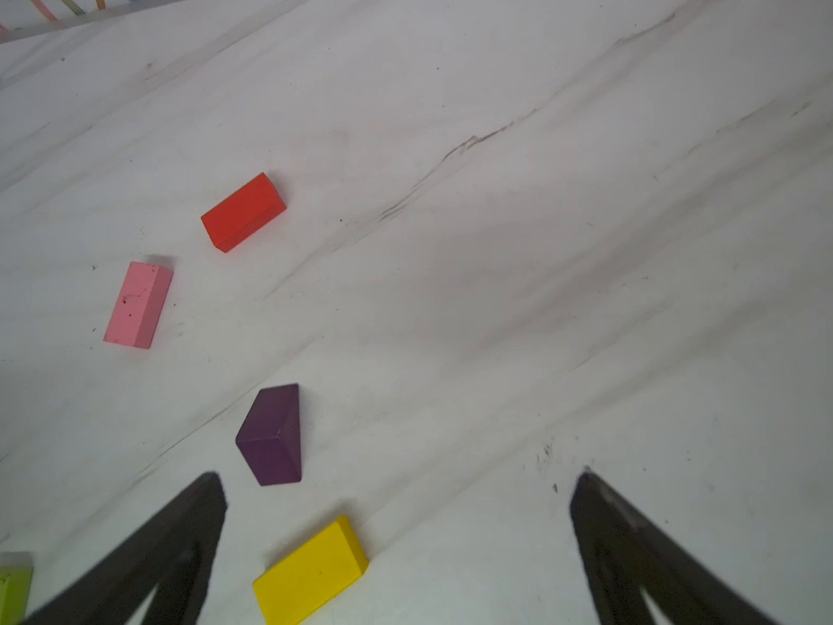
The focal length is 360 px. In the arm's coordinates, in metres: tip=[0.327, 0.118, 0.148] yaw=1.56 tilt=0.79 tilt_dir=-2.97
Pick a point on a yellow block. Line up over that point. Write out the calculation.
Yellow block: pixel (328, 563)
Where the gripper would land: (432, 444)
Error right in the picture ≈ -0.059 m
Error up in the picture ≈ -0.058 m
Picture right, in the arm's axes = (cos(yaw), sin(yaw)) = (cos(1.56), sin(1.56)) = (0.011, 1.000)
Picture up, in the arm's axes = (-sin(yaw), cos(yaw)) = (-1.000, 0.011)
Move = error right × picture right + error up × picture up = -0.059 × (0.011, 1.000) + (-0.058) × (-1.000, 0.011) = (0.057, -0.060) m
Goal = tip + move = (0.327, 0.118) + (0.057, -0.060) = (0.384, 0.058) m
Length of the move = √(0.057² + (-0.060)²) = 0.083 m
Lined up already (within 0.02 m)? 0.083 ≥ 0.02, so no
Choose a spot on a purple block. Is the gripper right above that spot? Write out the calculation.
Purple block: pixel (267, 441)
Where the gripper would land: (432, 444)
Error right in the picture ≈ -0.096 m
Error up in the picture ≈ 0.004 m
Picture right, in the arm's axes = (cos(yaw), sin(yaw)) = (cos(1.56), sin(1.56)) = (0.011, 1.000)
Picture up, in the arm's axes = (-sin(yaw), cos(yaw)) = (-1.000, 0.011)
Move = error right × picture right + error up × picture up = -0.096 × (0.011, 1.000) + 0.004 × (-1.000, 0.011) = (-0.005, -0.096) m
Goal = tip + move = (0.327, 0.118) + (-0.005, -0.096) = (0.322, 0.022) m
Length of the move = √((-0.005)² + (-0.096)²) = 0.096 m
Lined up (within 0.02 m)? 0.096 ≥ 0.02, so no
